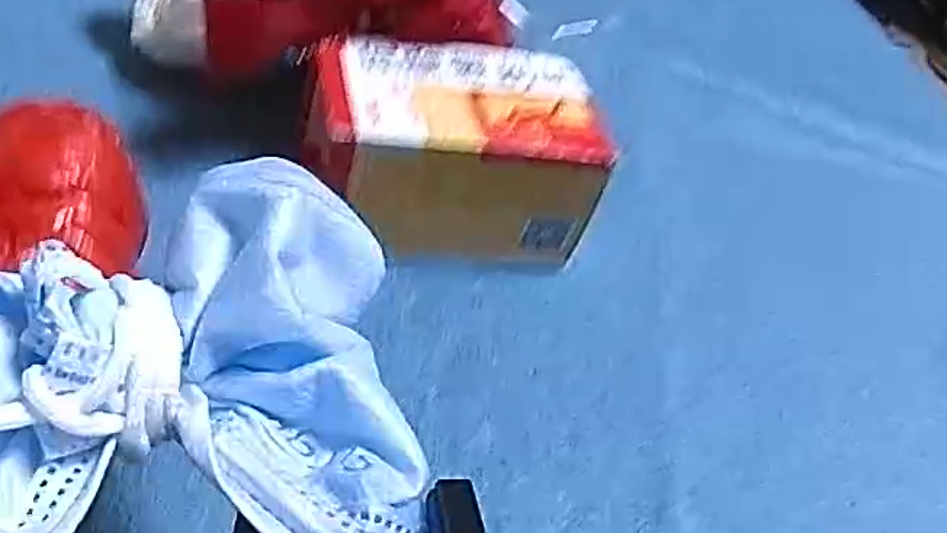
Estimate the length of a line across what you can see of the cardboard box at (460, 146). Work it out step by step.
Physical size: about 6.2 cm
Opposite edges: (452, 255), (469, 45)
Apparent size = sqrt((469 - 452)^2 + (255 - 45)^2) = 211 px
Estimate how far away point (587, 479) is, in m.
0.223
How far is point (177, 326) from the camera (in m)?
0.121
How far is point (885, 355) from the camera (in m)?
0.279
